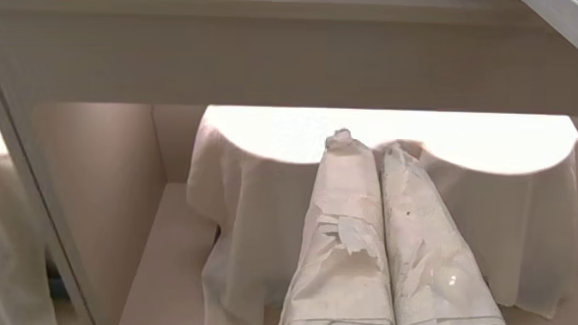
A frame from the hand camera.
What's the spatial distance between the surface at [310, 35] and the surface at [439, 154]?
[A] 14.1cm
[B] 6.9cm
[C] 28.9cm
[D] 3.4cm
C
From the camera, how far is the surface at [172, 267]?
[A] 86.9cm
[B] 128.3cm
A
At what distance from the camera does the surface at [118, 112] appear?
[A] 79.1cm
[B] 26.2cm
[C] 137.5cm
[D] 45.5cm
A
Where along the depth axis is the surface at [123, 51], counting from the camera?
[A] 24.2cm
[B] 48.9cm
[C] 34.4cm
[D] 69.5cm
B
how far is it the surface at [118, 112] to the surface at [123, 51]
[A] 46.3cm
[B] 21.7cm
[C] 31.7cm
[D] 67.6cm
C
